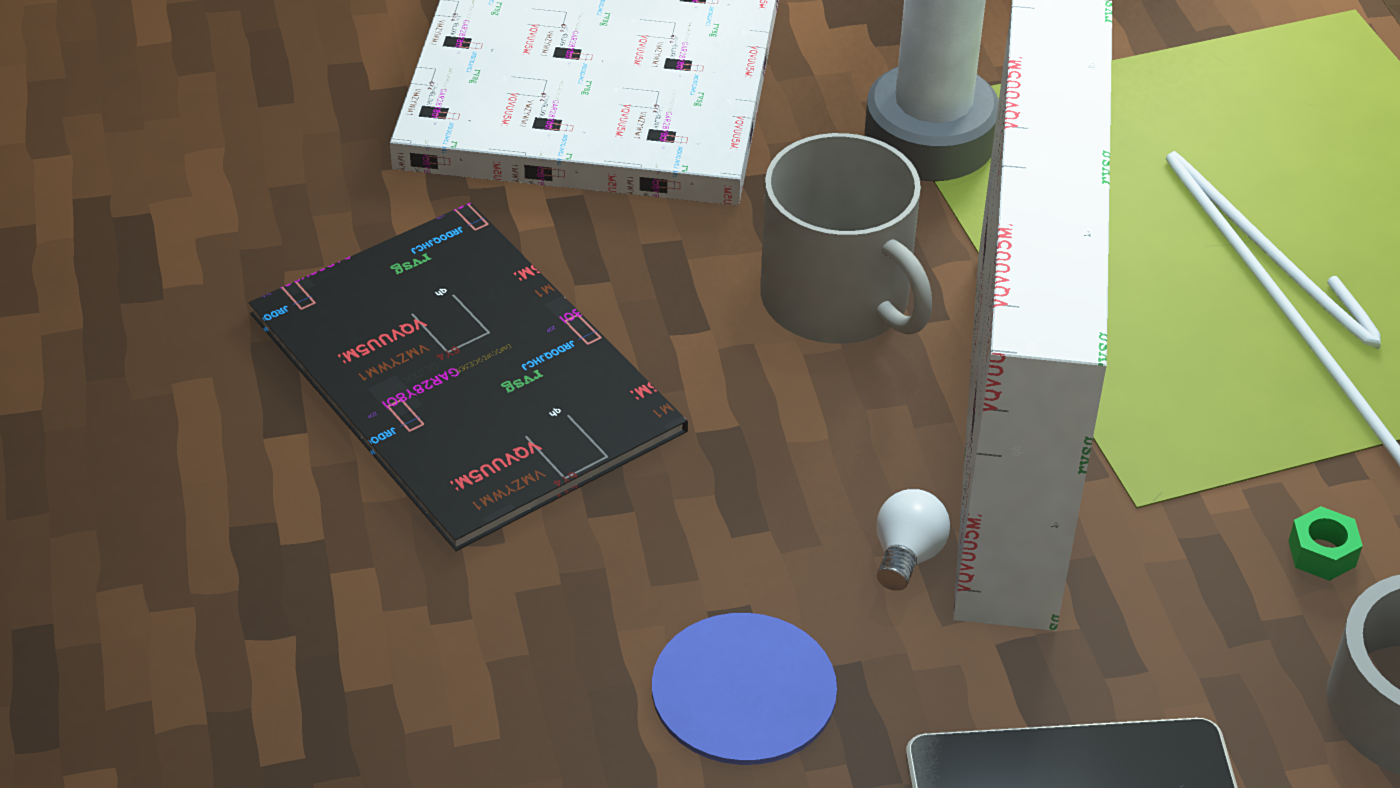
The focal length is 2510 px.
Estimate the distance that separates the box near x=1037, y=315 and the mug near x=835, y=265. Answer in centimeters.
~24 centimetres

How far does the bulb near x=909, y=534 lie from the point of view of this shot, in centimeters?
~128 centimetres

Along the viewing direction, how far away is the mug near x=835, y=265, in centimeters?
~138 centimetres

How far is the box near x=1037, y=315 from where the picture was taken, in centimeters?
~116 centimetres

